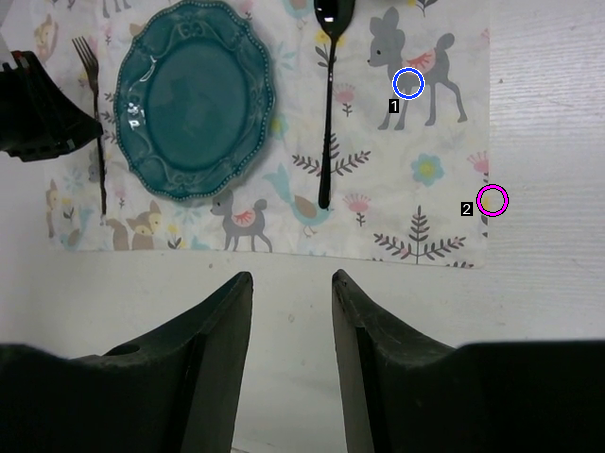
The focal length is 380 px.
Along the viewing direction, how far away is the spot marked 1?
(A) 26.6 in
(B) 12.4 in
B
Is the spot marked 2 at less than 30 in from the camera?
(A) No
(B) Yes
B
